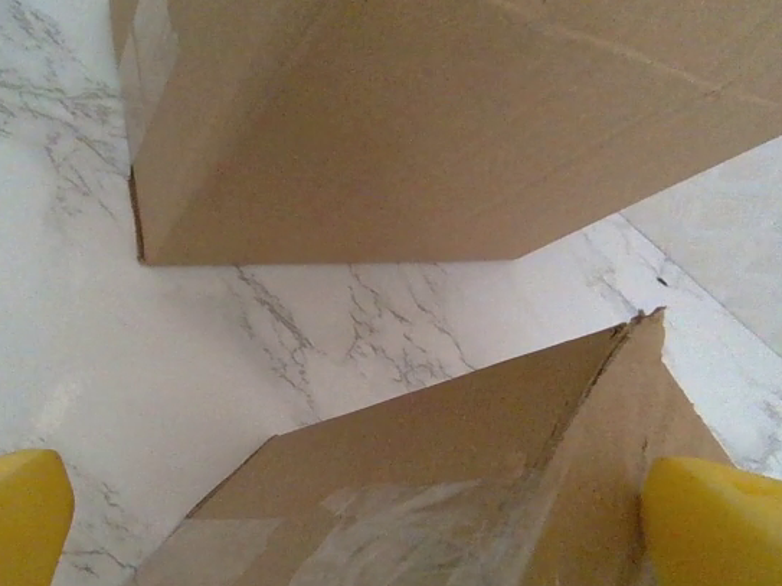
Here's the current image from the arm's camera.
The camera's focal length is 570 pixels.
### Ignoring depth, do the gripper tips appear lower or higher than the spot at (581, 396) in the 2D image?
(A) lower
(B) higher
A

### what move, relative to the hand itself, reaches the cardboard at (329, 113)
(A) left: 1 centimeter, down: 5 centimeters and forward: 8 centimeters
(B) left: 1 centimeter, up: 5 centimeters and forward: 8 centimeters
B

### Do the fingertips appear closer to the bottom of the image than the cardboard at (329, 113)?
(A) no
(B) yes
B

